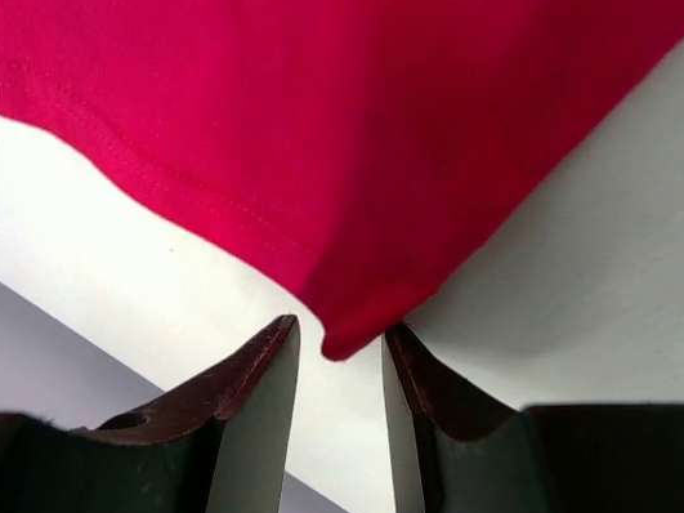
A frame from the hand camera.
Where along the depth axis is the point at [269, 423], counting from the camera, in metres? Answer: Close to 0.111m.
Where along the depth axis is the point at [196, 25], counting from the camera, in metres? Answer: Close to 0.100m.
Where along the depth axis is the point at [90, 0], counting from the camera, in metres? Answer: Close to 0.108m.
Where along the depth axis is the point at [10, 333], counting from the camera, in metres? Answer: Close to 0.294m.
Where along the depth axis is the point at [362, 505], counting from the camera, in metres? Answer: Close to 0.266m.
